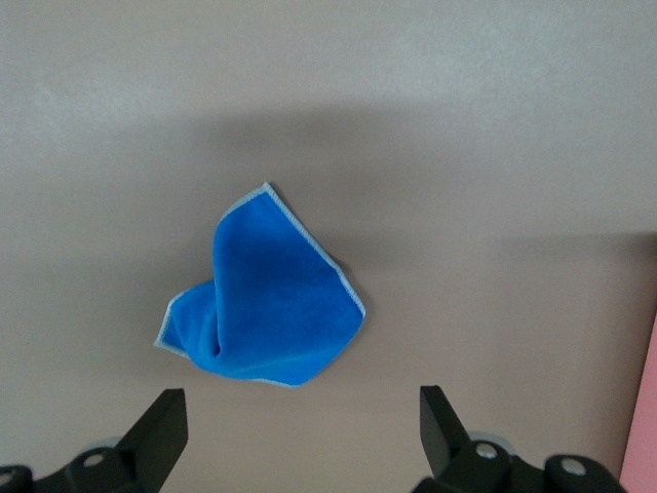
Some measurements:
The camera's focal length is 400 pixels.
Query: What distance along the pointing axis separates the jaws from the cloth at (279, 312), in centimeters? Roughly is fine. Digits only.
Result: 17
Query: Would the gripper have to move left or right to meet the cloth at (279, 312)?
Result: left
